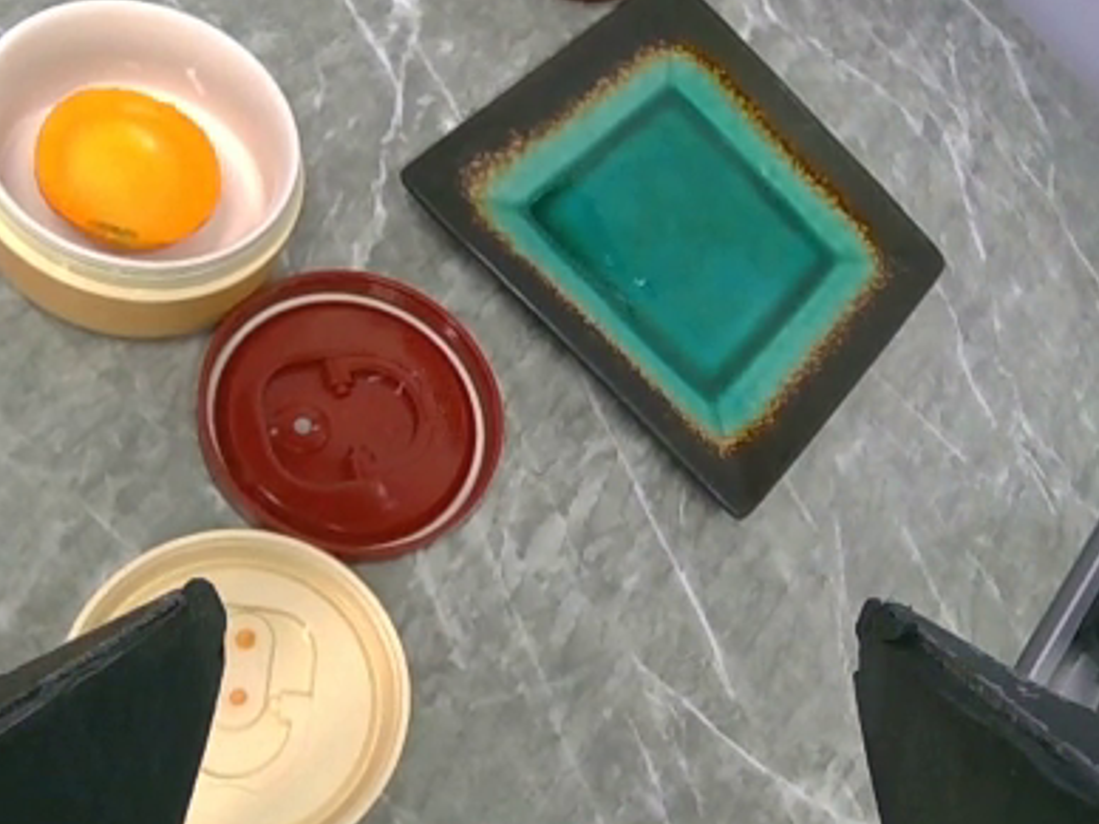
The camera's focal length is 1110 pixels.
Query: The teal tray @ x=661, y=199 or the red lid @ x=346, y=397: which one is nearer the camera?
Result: The nearer to the camera, of the teal tray @ x=661, y=199 and the red lid @ x=346, y=397, is the red lid.
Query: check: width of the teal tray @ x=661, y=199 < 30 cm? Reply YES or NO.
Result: YES
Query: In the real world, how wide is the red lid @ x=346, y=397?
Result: Width-wise, the red lid @ x=346, y=397 comes in at 11.7 cm.
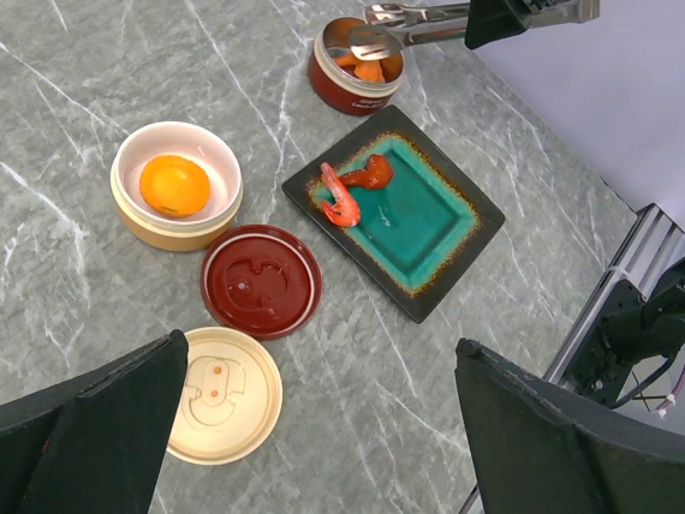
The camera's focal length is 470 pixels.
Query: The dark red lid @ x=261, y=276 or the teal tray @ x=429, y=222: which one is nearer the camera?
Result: The nearer to the camera, of the dark red lid @ x=261, y=276 and the teal tray @ x=429, y=222, is the dark red lid.
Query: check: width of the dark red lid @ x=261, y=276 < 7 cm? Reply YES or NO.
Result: NO
